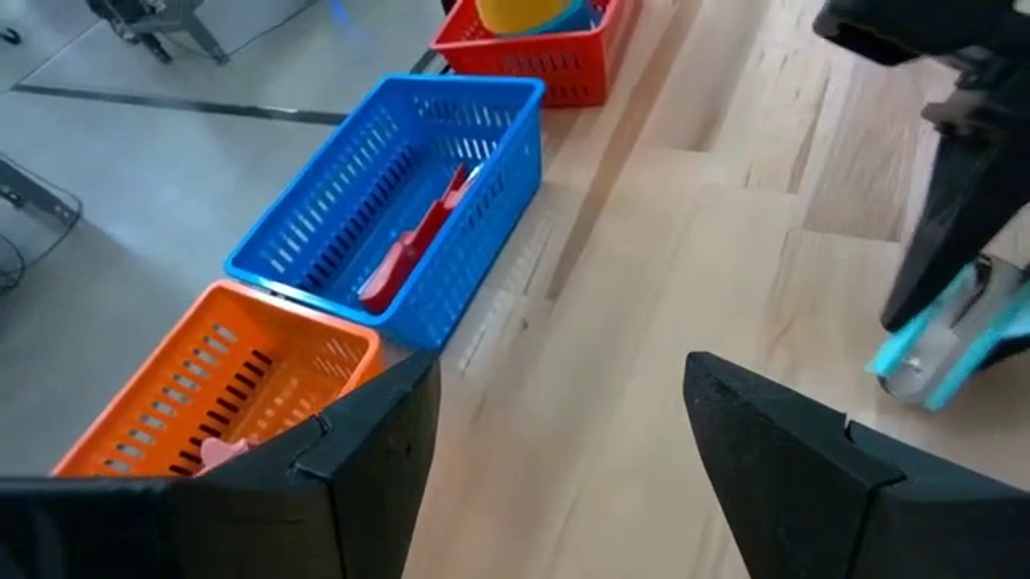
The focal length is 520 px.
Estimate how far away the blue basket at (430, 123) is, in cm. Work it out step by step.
Real size ≈ 11.5 cm
Opposite edges: (326, 143), (501, 247)
Size in pixels = sqrt((501 - 326)^2 + (247 - 143)^2) = 204 px
Depth = focal length * real size / size in pixels = 520 * 11.5 / 204 = 29.3 cm
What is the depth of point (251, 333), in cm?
26.2
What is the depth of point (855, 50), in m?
0.189
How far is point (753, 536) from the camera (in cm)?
8.3
